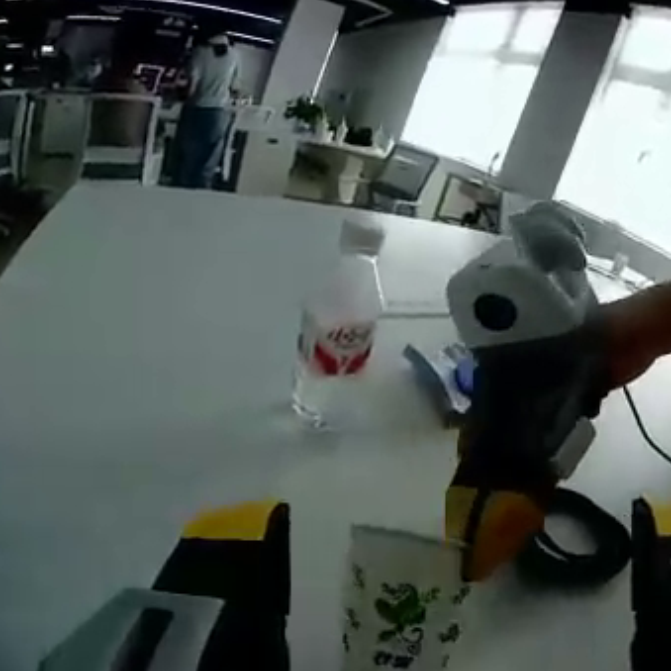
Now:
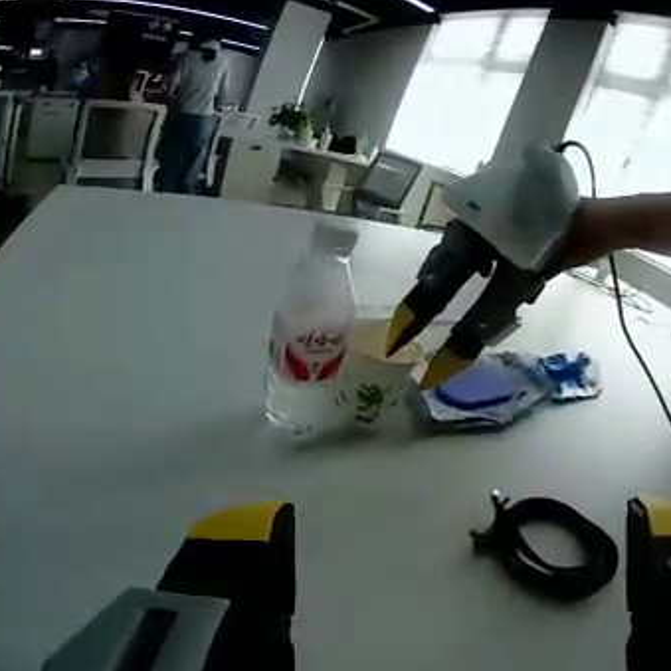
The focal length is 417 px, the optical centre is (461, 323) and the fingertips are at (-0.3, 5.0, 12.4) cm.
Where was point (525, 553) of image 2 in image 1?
[541, 539]
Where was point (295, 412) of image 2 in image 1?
[322, 405]
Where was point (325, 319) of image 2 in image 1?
[354, 315]
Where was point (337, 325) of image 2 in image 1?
[365, 321]
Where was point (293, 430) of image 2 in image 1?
[319, 422]
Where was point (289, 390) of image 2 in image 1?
[317, 384]
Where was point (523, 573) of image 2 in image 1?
[535, 562]
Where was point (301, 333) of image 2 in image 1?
[331, 329]
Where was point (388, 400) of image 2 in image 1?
[411, 393]
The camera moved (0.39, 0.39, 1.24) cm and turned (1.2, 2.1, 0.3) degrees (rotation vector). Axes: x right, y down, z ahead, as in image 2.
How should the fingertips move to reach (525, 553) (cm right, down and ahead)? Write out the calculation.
Same point in image 1: (541, 539)
Lens distortion: too large to triangulate
Depth ≈ 26.9 cm
Right of the camera ≈ 4.7 cm
Down from the camera ≈ 16.8 cm
Offset = (right, down, depth) − fingertips = (4.7, 16.8, 26.9) − (-0.3, 5.0, 12.4) = (5.0, 11.8, 14.5) cm
If I closed now, would that point be between the fingertips? no
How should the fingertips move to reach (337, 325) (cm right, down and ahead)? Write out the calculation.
Same point in image 1: (365, 321)
Lens distortion: too large to triangulate
Depth ≈ 28.1 cm
Right of the camera ≈ -8.6 cm
Down from the camera ≈ 0.1 cm
Offset = (right, down, depth) − fingertips = (-8.6, 0.1, 28.1) − (-0.3, 5.0, 12.4) = (-8.3, -4.9, 15.7) cm
If I closed now, would that point be between the fingertips? no
